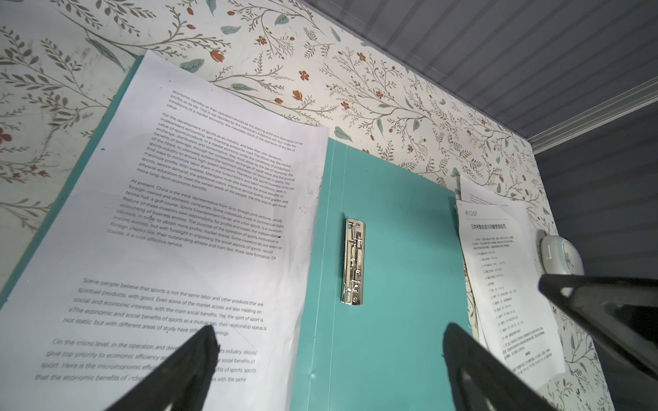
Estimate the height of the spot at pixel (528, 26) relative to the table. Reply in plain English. It's 151 millimetres up.
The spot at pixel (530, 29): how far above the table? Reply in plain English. It's 151 millimetres up.
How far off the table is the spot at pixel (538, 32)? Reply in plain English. Its height is 155 millimetres.
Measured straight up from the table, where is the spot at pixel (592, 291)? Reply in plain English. It's 183 millimetres up.
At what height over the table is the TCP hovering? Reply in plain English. The tips are 152 millimetres up.
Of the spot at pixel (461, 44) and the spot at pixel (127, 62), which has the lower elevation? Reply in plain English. The spot at pixel (127, 62) is lower.
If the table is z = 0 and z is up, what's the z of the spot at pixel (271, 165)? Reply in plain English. Its height is 0 millimetres.
